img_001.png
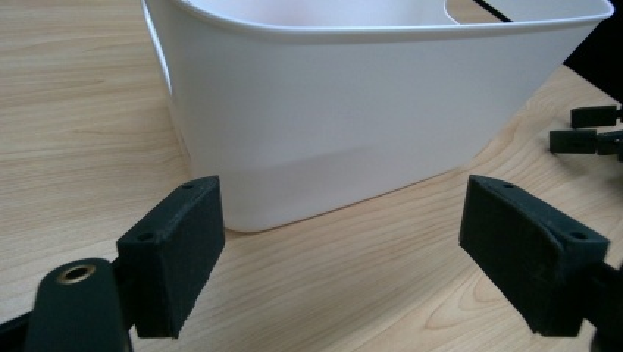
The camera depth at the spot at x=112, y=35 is 31.5 centimetres.
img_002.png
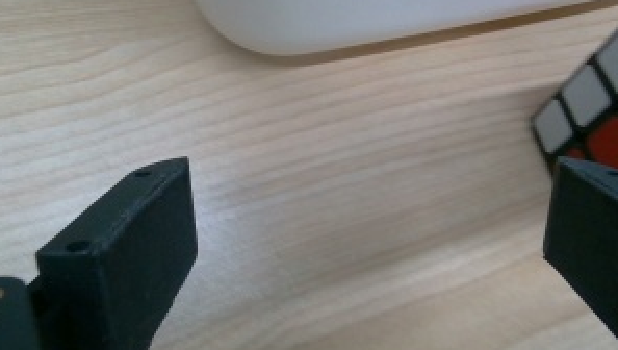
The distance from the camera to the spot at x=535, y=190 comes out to 15.1 centimetres.
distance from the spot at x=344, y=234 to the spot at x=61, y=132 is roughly 9.7 centimetres
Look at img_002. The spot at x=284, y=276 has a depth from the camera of 13.2 centimetres.
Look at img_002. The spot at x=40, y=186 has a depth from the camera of 14.0 centimetres.
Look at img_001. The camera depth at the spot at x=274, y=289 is 19.5 centimetres.
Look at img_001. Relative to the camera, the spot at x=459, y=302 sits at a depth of 21.5 centimetres.
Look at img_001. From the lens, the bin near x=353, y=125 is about 15.0 centimetres away.
